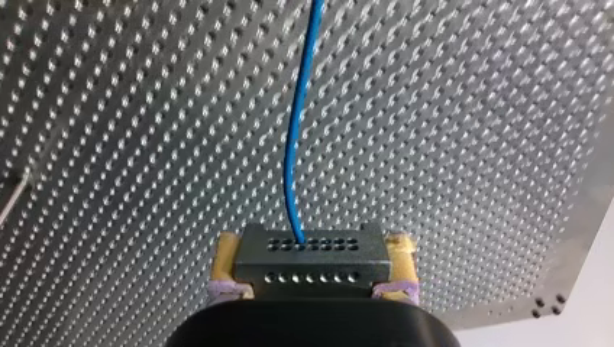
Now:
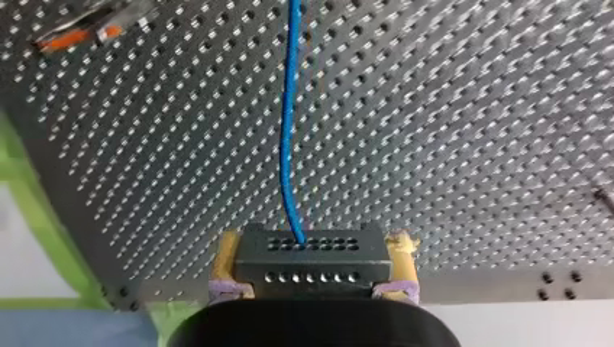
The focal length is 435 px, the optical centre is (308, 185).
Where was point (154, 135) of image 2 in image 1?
[28, 285]
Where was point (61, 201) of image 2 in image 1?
out of view
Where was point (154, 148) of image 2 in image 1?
[30, 293]
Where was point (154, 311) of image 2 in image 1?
out of view
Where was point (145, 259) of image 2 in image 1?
out of view
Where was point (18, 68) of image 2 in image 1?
out of view
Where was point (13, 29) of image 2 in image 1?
out of view
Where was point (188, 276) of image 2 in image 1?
out of view
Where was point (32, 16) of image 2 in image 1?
out of view
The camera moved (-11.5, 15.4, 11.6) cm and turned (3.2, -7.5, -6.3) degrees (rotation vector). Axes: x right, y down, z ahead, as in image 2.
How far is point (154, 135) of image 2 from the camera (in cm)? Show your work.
Match in image 1: (28, 285)
Lens distortion: small
Corrected for the turn = (28, 285) rotated by (-3.2, 7.5, 6.3) degrees = (90, 276)
Parallax in y = 276 - 135 = 141 px
Pixels from centre = 276 - 185 = 91 px
Depth = (focal length * move down - pixels from centre * move ahead) / parallax = (435 * 15.4 - 91 * 11.6) / 141 = (6699 - 1055.6) / 141 = 5643.4 / 141 = 40.0 cm
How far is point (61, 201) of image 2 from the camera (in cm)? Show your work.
Match in image 1: out of view, so can't triangulate
Estimated depth ≈ 46.0 cm
